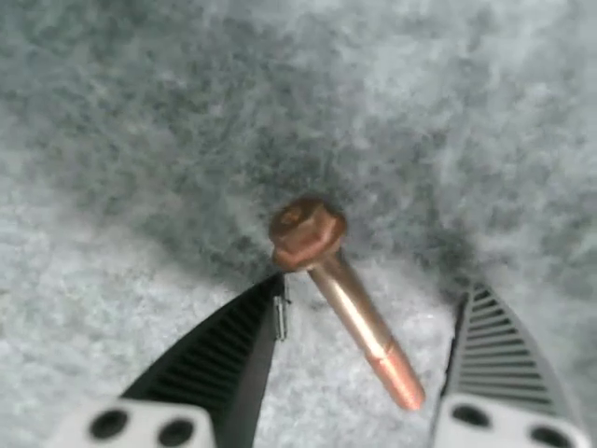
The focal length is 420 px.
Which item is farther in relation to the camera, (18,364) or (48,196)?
(18,364)

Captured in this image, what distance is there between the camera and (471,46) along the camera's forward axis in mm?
88

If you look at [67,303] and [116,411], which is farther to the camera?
[67,303]

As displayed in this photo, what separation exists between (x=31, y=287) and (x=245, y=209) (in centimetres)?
6.6

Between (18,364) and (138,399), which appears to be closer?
(138,399)

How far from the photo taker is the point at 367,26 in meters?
0.087

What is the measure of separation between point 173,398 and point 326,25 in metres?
0.081

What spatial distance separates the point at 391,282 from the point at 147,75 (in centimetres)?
7.7

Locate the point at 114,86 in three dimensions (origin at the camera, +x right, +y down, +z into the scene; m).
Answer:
(-0.041, -0.031, 0.094)

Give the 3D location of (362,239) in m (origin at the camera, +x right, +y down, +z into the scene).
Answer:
(0.016, 0.004, 0.106)

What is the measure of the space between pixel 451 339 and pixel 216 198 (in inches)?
2.93

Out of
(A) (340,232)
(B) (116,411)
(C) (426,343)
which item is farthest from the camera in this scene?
(C) (426,343)

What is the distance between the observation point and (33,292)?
11.8 cm

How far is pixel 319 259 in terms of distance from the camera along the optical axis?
97 mm

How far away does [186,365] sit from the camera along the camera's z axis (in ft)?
0.303

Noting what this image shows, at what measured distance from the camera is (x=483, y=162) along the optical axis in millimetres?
97

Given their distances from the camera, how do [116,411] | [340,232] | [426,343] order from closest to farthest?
[116,411] < [340,232] < [426,343]

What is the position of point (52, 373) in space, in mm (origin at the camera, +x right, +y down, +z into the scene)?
(-75, 46, 130)

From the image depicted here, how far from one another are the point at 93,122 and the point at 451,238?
0.090 m

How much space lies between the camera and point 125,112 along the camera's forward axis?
0.096m

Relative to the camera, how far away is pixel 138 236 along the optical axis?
0.358ft

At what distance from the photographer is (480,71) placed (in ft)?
0.293
